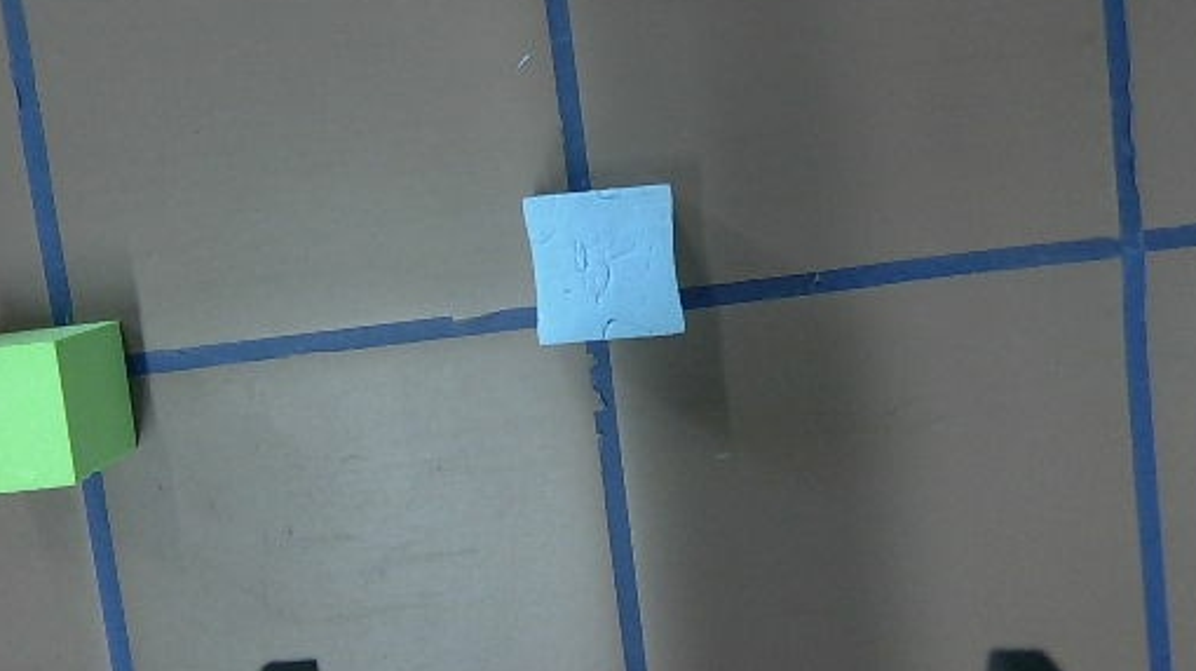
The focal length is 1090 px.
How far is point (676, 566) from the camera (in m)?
0.500
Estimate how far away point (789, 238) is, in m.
0.485
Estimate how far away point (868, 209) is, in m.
0.483
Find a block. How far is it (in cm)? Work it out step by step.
Position in the image: (26, 411)
Opposite edges: (14, 333), (35, 488)
Size in the image = √((35 - 14)² + (488 - 333)²) = 156 px
Real size ≈ 6.4 cm
Distance from the camera = focal length × real size / size in the image = 1090 × 6.4 / 156 = 44.7 cm
